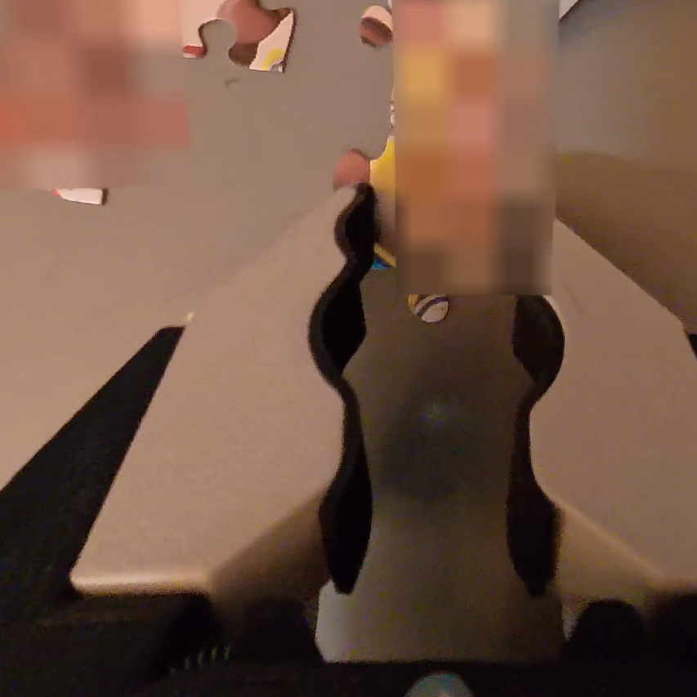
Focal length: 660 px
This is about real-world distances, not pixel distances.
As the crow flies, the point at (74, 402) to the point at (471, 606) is 96 mm.
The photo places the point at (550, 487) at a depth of 72 mm.
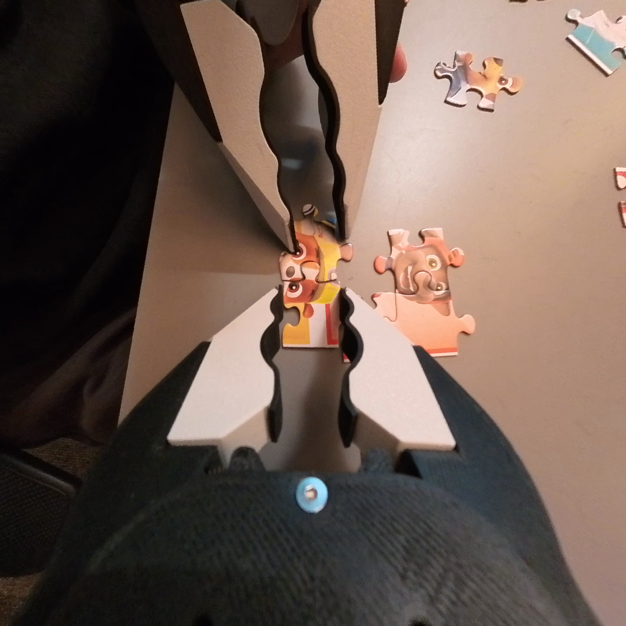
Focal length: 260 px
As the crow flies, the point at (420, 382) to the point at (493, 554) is 40 mm.
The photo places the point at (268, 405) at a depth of 71 mm.
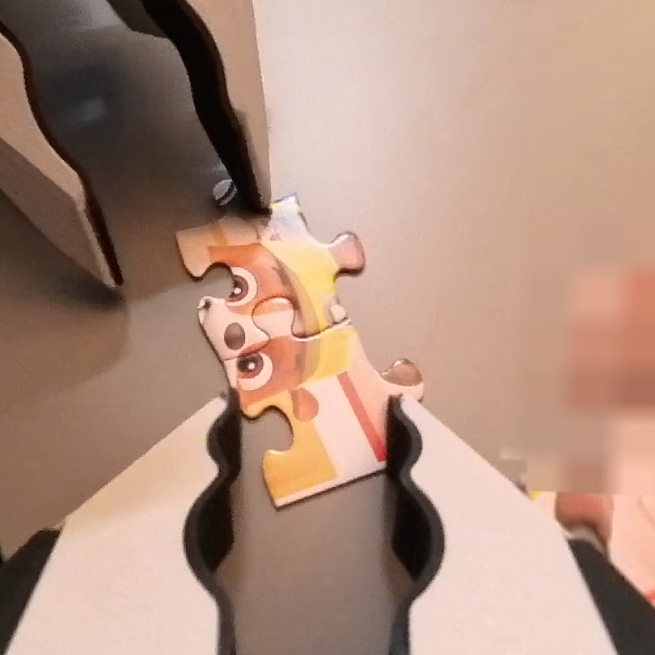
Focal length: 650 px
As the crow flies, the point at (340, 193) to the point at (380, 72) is 40 mm.
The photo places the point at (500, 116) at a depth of 194 mm.
